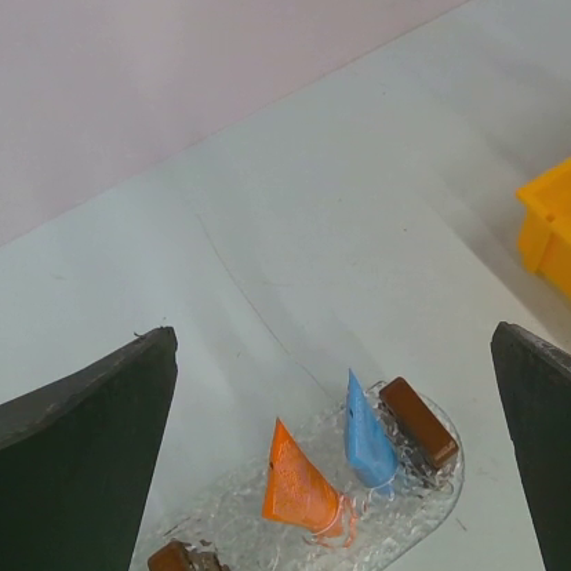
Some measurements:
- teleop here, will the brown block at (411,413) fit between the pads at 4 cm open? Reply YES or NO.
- YES.
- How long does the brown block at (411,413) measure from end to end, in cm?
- Roughly 5.8 cm.
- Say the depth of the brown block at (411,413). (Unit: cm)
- Roughly 33.6 cm.
